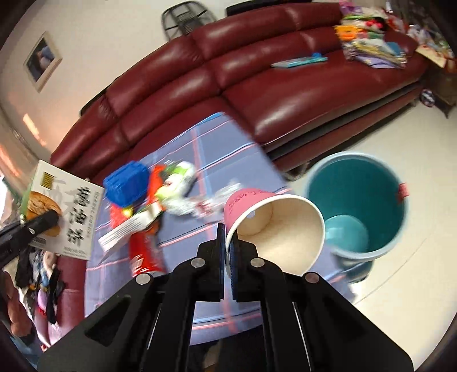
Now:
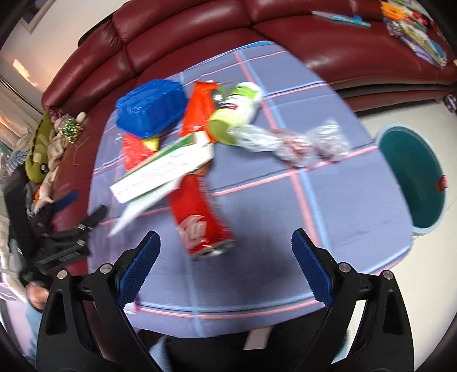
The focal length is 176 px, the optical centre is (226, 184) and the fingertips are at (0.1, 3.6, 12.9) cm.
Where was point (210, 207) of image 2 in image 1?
[150, 253]
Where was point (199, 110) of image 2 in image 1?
[154, 186]
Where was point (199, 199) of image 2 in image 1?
[143, 248]
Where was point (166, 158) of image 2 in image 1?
[129, 221]
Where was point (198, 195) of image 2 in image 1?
[143, 245]
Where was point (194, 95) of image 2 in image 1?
[151, 175]
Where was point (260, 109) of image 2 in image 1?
[196, 180]
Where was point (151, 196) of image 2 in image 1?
[120, 246]
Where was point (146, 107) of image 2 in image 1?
[122, 185]
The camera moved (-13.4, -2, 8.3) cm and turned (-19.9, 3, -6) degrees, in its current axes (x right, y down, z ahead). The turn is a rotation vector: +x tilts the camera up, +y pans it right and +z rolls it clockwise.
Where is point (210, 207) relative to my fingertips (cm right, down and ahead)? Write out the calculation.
In image 1: (150, 253)
Lens distortion: too large to triangulate
Depth ≈ 18.7 cm
Right of the camera = (x − centre x) × depth ÷ focal length = (210 − 226) × 18.7 ÷ 176 = -1.7 cm
Down from the camera = (y − centre y) × depth ÷ focal length = (207 − 184) × 18.7 ÷ 176 = 2.4 cm
Offset = (right, down, depth) − fingertips = (-1.7, 2.4, 18.7) − (0.1, 3.6, 12.9) = (-1.8, -1.2, 5.8) cm
Between the fingers? no
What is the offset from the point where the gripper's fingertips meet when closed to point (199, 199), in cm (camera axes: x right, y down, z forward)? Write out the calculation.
In image 1: (143, 248)
Lens distortion: too large to triangulate
Depth ≈ 18.7 cm
Right of the camera = (x − centre x) × depth ÷ focal length = (199 − 226) × 18.7 ÷ 176 = -2.9 cm
Down from the camera = (y − centre y) × depth ÷ focal length = (199 − 184) × 18.7 ÷ 176 = 1.6 cm
Offset = (right, down, depth) − fingertips = (-2.9, 1.6, 18.7) − (0.1, 3.6, 12.9) = (-3.0, -2.0, 5.8) cm
Between the fingers? no
